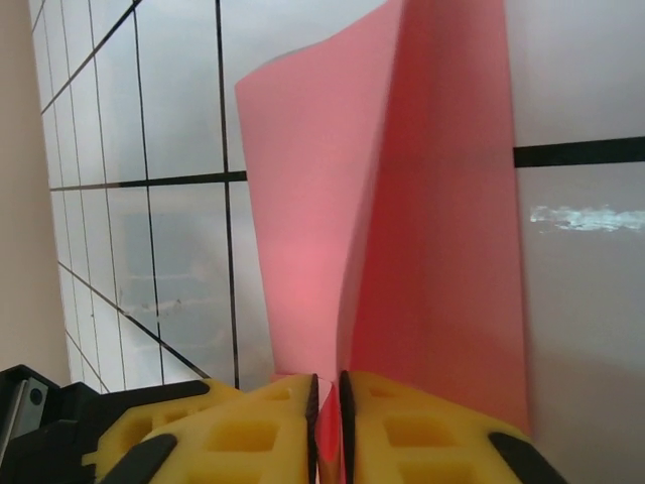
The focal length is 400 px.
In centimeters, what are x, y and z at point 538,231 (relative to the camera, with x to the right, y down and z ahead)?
(4.1, -0.3, 7.6)

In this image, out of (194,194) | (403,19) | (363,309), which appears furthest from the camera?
(194,194)

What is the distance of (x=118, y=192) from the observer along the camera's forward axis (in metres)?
0.290

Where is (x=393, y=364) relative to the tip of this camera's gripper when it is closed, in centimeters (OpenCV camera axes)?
(1.7, -0.3, 1.3)

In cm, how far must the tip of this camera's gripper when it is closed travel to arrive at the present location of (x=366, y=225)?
4.4

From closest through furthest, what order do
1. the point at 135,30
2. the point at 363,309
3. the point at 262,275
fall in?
1. the point at 363,309
2. the point at 262,275
3. the point at 135,30

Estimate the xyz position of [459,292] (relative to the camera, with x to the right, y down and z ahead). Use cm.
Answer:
(3.0, 1.0, 8.9)

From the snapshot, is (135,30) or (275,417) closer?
(275,417)

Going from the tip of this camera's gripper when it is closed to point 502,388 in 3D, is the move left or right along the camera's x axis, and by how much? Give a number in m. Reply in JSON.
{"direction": "right", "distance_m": 0.036}

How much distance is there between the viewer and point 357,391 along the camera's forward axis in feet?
0.254

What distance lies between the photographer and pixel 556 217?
7.3 cm

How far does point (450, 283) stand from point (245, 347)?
10.6cm

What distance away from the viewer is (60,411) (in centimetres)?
15.6

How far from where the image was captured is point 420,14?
8.8cm

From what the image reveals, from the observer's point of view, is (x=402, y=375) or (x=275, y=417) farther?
(x=402, y=375)

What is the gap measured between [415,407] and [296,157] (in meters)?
0.085

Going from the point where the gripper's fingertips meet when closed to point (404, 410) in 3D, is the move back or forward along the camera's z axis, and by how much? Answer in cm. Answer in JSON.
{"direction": "back", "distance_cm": 2.2}

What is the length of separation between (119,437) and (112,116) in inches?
9.27

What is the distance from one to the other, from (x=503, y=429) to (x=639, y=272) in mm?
34

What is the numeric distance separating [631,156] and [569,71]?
0.060 feet

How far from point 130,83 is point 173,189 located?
8.9 cm

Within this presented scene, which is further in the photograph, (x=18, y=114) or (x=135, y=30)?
(x=18, y=114)

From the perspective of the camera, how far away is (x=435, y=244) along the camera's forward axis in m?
0.092

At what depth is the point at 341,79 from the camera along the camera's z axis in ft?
0.357

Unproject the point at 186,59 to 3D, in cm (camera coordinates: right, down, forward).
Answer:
(-6.2, -8.5, 18.1)

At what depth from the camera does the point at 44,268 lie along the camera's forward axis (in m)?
0.578

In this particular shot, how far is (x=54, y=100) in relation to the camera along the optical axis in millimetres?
449
